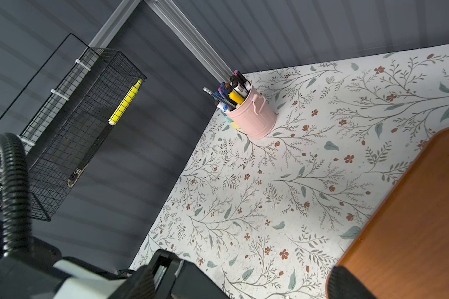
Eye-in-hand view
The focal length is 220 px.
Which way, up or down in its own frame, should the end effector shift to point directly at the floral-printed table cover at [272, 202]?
Move down.

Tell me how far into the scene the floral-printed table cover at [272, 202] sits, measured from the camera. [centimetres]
Roughly 46.8 centimeters from the viewpoint.

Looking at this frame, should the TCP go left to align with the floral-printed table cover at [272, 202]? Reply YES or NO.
NO

